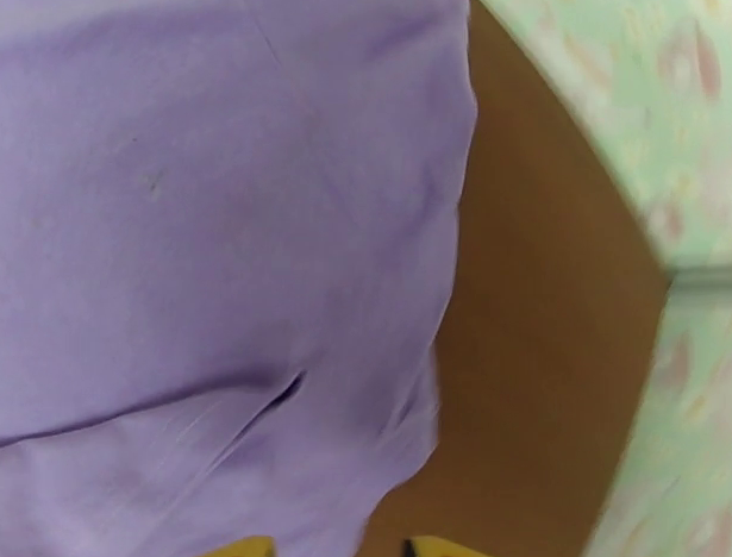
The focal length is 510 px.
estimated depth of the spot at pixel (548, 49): 32.8 cm
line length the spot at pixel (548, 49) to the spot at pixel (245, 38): 24.3 cm
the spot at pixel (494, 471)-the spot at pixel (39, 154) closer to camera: the spot at pixel (39, 154)
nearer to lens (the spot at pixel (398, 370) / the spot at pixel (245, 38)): the spot at pixel (245, 38)
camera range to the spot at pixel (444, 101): 25.2 cm
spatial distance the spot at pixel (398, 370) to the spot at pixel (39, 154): 17.8 cm
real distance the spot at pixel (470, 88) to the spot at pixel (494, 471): 21.9 cm
